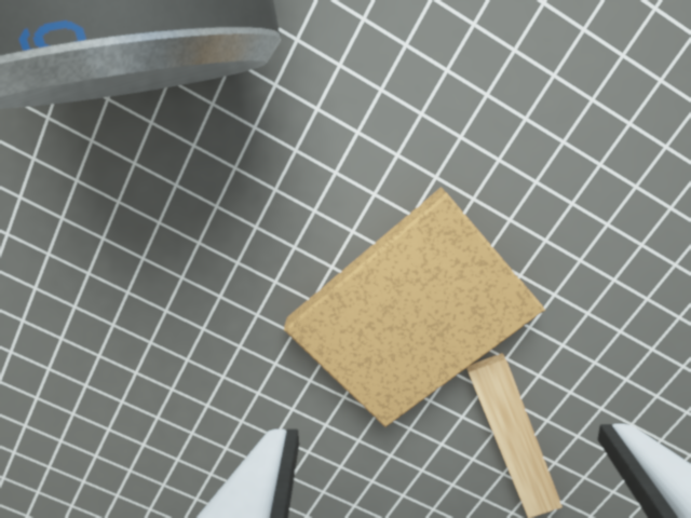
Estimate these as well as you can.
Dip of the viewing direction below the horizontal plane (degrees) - 71°
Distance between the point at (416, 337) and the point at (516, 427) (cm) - 5.2 centimetres
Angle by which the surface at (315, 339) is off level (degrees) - 0°
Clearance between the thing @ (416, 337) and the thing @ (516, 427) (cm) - 0.5 centimetres
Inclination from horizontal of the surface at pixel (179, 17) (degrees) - 36°
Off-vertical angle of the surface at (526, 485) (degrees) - 90°
